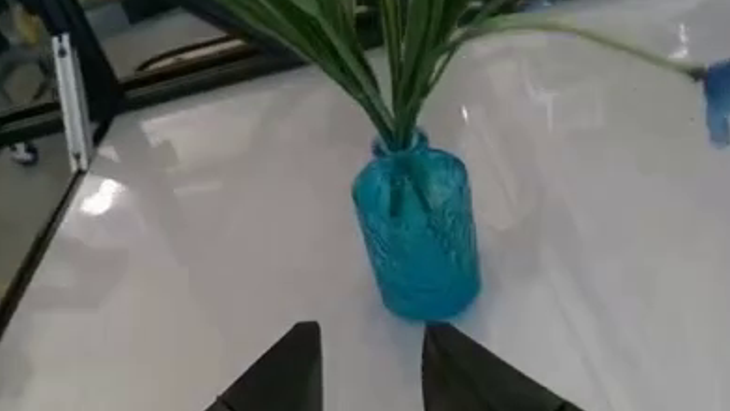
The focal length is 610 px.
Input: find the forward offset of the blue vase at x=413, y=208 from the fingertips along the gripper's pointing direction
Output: 0.213 m more.
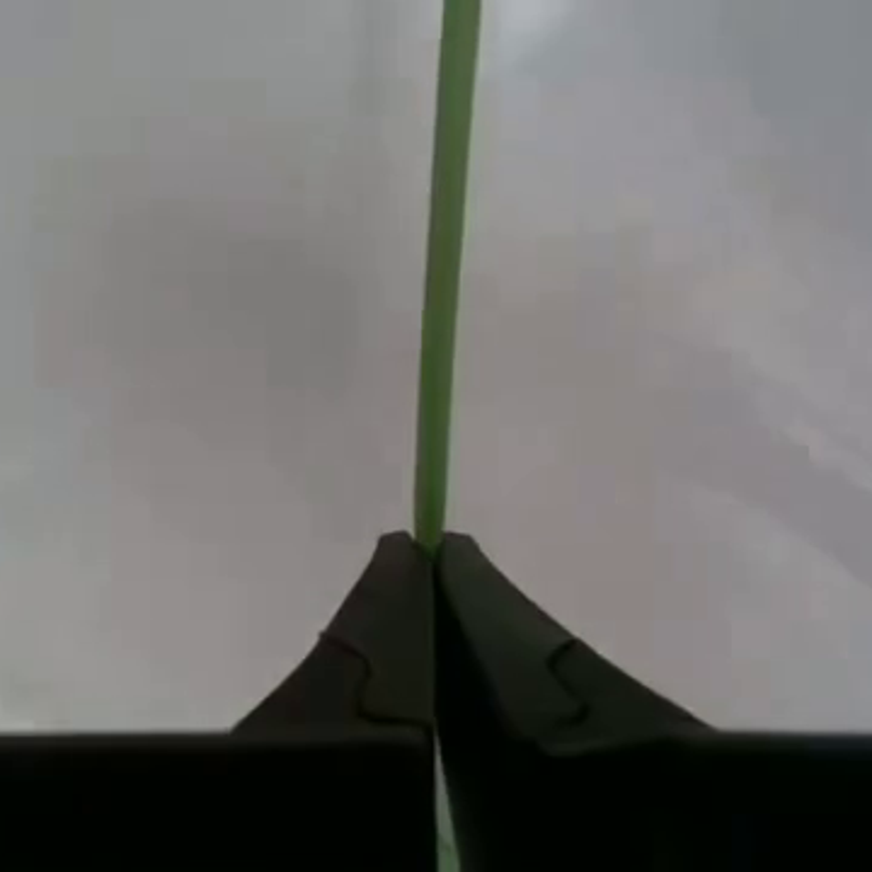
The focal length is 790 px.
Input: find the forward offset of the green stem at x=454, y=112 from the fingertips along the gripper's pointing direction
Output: 0.058 m more.
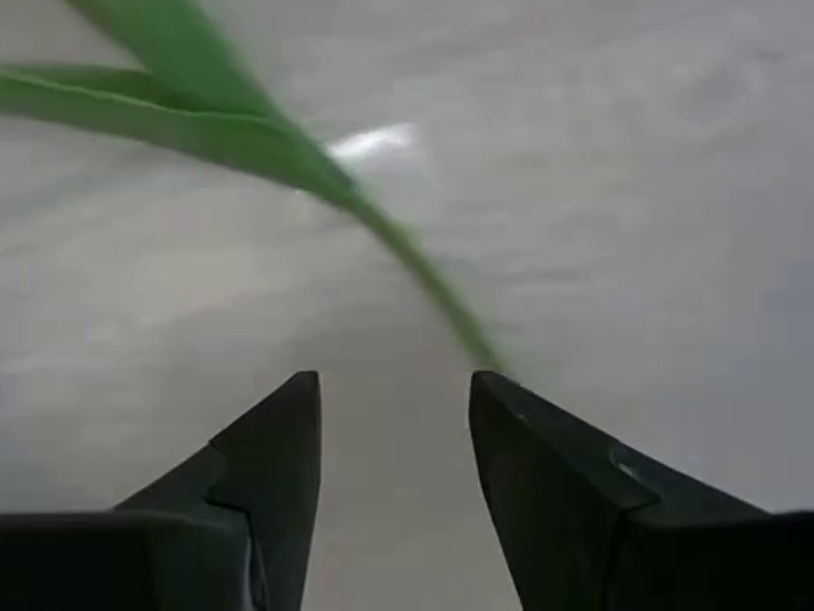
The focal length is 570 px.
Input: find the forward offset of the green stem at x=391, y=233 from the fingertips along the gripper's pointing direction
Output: 0.047 m more.
